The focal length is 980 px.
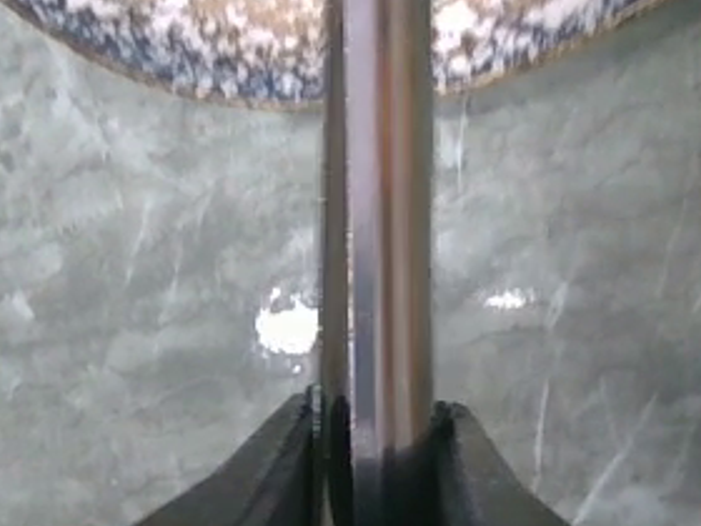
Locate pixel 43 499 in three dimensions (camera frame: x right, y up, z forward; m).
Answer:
(-0.089, -0.069, 0.290)

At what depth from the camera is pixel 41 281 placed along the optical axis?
0.275 metres

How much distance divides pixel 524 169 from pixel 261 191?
0.216 ft

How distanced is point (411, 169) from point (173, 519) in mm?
55

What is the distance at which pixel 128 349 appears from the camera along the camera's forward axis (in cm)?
26.9

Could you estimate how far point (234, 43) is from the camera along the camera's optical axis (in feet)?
0.726

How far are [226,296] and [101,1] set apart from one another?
0.252ft

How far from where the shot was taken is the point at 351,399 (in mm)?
123

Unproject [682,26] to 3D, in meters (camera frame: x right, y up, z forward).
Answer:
(0.069, 0.049, 0.202)

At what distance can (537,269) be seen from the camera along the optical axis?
223 millimetres

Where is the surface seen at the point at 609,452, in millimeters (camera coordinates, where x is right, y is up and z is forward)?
(61, -44, 225)

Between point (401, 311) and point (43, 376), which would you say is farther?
point (43, 376)

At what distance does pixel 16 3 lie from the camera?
9.14 inches

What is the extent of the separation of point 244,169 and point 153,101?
29 mm

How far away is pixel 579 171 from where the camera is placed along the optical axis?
0.707 ft

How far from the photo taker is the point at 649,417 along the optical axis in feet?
0.720

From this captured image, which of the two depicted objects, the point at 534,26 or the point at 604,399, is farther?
the point at 604,399

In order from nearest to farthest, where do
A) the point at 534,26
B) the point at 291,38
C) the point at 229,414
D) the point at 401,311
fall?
the point at 401,311 < the point at 534,26 < the point at 291,38 < the point at 229,414

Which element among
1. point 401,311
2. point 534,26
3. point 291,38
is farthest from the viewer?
point 291,38

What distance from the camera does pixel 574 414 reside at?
8.90 inches

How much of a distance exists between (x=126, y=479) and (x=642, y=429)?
5.65 inches

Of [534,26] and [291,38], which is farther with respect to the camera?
[291,38]

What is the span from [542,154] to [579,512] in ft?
0.282
